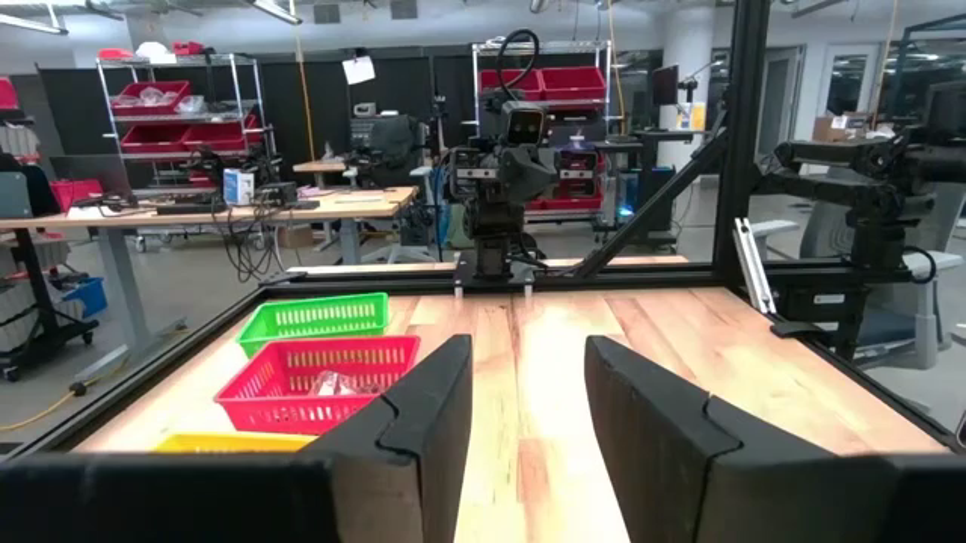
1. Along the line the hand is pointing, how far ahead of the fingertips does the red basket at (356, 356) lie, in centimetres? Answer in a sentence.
For the fingertips to be even with the red basket at (356, 356), the arm must advance 33.1 cm.
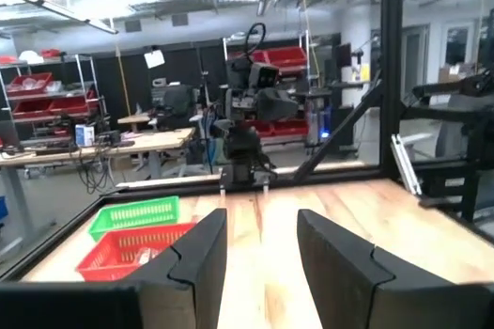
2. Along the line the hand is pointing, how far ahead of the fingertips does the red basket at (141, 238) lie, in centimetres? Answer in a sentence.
For the fingertips to be even with the red basket at (141, 238), the arm must advance 32.5 cm.
